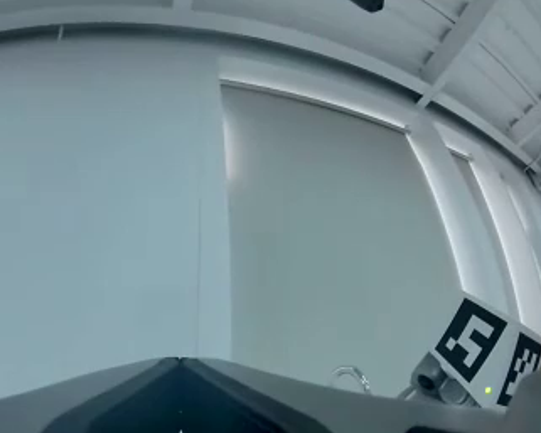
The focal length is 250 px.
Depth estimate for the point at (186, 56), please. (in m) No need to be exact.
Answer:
1.26 m
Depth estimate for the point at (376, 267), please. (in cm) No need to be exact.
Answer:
124 cm
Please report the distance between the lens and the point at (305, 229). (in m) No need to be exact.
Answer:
1.16 m
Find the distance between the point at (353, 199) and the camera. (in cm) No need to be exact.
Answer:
139 cm
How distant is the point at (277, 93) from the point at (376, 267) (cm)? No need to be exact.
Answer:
117 cm
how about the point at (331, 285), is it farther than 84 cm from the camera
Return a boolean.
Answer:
true
